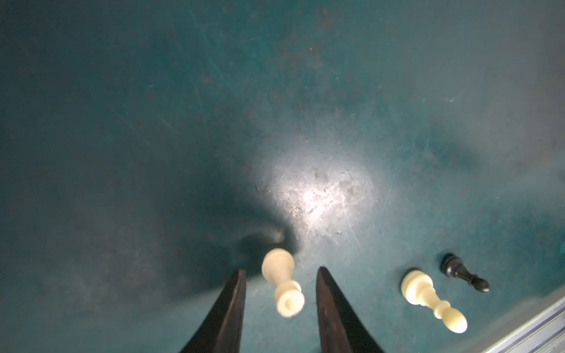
<question>the point at (420, 144) further from lens than the cream pawn at (282, 282)
Reply YES or NO.</question>
<answer>YES</answer>
<question>Of the point at (269, 293) and the point at (126, 189), which has the smaller depth?</question>
<answer>The point at (126, 189)</answer>
<question>Estimate the distance between the camera and the point at (159, 73). Roughly is fine.</question>
<answer>About 3 in</answer>
<question>what is distance of the point at (61, 73) to the camera
Roughly is fine.</question>
<answer>About 3 in</answer>
<question>Tell me the distance from the viewpoint to the point at (168, 128). Roughly is fine.</question>
<answer>About 3 in</answer>
<question>Give me the range from the camera to the point at (234, 132). Roughly is fine.</question>
<answer>About 3 in</answer>
